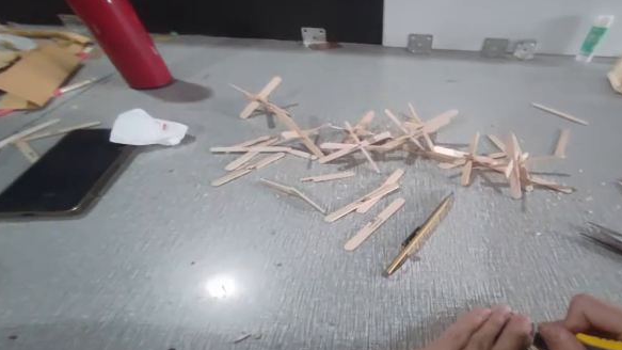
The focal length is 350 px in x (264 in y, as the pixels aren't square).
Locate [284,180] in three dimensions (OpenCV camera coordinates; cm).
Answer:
(-2.4, 0.9, 38.9)

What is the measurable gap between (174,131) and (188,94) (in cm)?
15.1

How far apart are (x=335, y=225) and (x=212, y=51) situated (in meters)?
0.58

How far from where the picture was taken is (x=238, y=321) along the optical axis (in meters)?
0.26

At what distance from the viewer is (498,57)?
2.126 feet

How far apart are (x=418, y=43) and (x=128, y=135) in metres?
0.57

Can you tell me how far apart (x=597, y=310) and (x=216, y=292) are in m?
0.26

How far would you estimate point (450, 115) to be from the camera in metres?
0.39

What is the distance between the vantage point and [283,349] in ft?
0.77

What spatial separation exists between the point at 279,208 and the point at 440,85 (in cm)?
40.1

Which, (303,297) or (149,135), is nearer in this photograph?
(303,297)

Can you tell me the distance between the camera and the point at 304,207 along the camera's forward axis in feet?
1.15

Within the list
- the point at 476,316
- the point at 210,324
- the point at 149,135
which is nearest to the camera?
the point at 476,316

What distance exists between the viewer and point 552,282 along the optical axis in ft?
0.78

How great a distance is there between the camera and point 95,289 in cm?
30.6

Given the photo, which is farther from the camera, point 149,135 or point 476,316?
point 149,135

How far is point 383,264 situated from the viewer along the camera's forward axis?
280 millimetres

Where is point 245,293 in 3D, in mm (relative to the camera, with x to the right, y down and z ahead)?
(-47, 121, 279)

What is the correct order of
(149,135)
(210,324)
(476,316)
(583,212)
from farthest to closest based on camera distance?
(149,135) > (583,212) > (210,324) > (476,316)

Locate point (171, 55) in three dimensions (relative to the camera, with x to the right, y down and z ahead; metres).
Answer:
(-0.235, -0.280, 0.719)

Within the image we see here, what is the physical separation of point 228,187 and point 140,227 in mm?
88

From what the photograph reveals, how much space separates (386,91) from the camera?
0.56m
